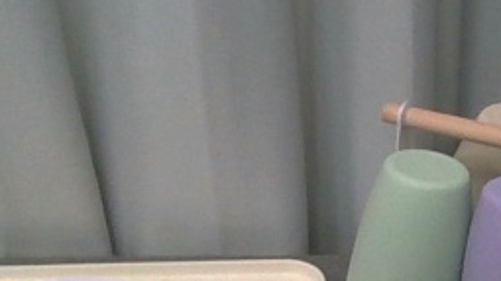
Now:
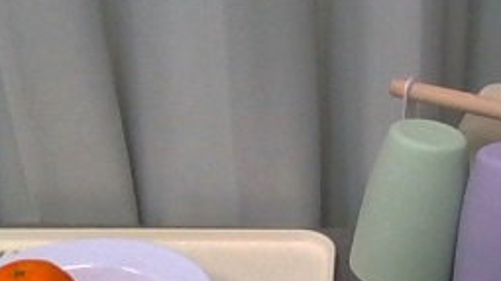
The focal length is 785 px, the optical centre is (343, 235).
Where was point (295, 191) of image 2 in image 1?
[280, 214]
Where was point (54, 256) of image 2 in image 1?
out of view
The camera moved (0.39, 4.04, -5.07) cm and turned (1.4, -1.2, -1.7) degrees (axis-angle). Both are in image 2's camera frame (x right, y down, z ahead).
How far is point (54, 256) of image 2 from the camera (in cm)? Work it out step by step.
Same point in image 1: out of view, so can't triangulate
Estimated depth ≈ 65.4 cm
